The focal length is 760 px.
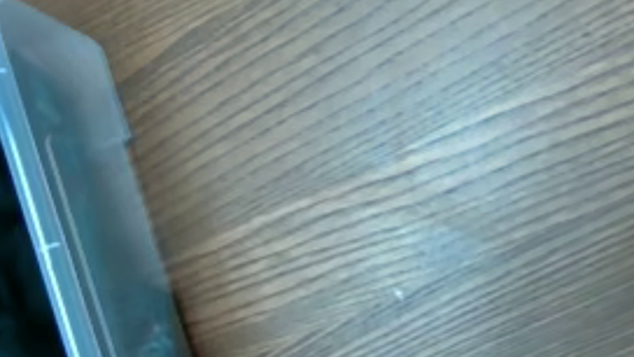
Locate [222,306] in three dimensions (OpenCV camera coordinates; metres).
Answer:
(-0.055, 0.075, 0.452)

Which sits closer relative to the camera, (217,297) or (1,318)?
(1,318)

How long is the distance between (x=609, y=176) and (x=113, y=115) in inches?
11.40

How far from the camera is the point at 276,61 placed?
0.44 m

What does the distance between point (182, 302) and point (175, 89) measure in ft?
0.42

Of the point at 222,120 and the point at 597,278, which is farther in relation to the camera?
the point at 222,120

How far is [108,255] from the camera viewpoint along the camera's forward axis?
398 mm

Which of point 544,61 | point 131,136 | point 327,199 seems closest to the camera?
point 544,61

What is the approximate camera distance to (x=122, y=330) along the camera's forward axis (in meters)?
0.38

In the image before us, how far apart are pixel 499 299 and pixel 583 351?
5.1 centimetres

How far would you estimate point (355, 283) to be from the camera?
431 mm

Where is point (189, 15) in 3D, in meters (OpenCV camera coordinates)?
(-0.076, -0.099, 0.458)

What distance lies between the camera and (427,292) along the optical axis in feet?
1.38

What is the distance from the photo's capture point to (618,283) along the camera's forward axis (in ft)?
1.29

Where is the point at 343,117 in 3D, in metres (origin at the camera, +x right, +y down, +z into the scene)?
(0.016, -0.035, 0.433)

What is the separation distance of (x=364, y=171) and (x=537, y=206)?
0.10 meters

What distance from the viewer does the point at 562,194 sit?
40.0 centimetres

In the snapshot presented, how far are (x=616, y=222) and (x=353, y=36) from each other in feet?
0.58

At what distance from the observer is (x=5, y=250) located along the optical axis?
0.38 m

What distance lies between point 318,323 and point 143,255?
10.8 centimetres

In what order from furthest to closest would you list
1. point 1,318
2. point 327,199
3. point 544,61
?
point 327,199 > point 544,61 > point 1,318

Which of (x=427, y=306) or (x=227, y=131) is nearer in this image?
(x=427, y=306)

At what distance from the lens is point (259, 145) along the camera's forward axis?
1.464 feet
